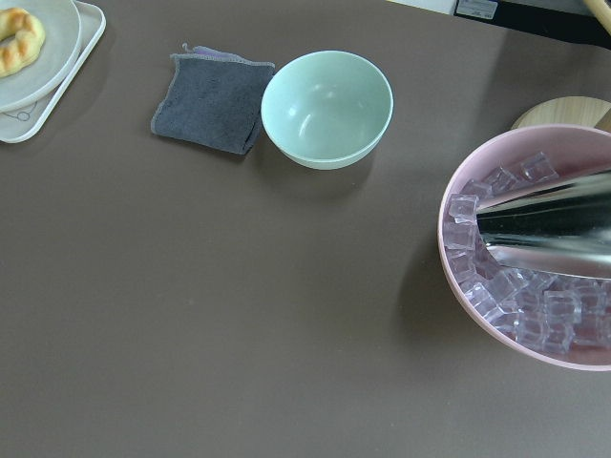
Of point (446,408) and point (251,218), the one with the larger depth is point (251,218).
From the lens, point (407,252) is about 445 millimetres away.
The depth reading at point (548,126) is 369 millimetres.
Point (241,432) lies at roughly 404 millimetres from the camera.
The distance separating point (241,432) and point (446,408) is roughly 186 millimetres.
